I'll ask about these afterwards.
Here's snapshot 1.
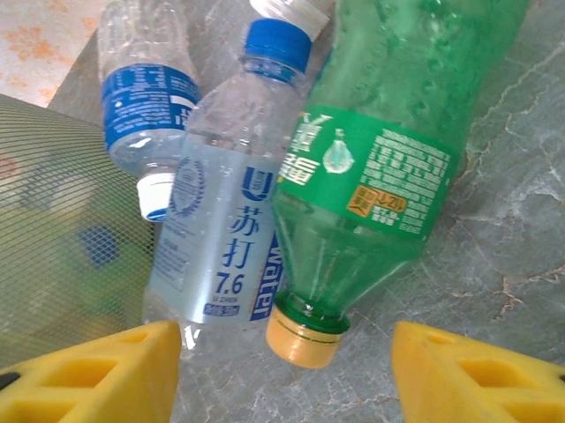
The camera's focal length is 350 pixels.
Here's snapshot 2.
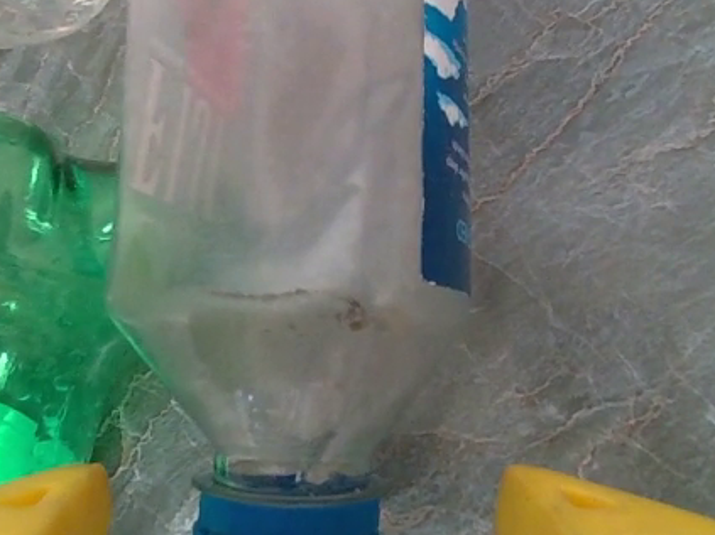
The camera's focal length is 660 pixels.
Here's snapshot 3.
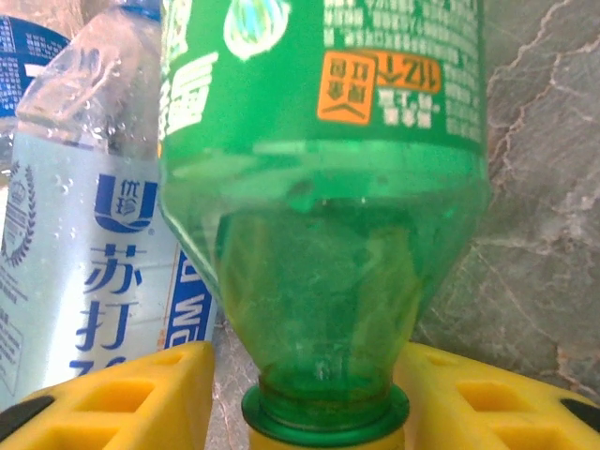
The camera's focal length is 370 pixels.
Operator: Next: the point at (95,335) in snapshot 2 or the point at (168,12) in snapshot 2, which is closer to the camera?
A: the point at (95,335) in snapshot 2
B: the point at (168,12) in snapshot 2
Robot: B: the point at (168,12) in snapshot 2
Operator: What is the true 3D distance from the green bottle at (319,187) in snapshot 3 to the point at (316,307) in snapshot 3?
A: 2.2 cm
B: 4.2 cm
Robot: A: 2.2 cm
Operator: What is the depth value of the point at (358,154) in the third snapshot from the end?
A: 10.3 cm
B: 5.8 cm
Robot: A: 10.3 cm
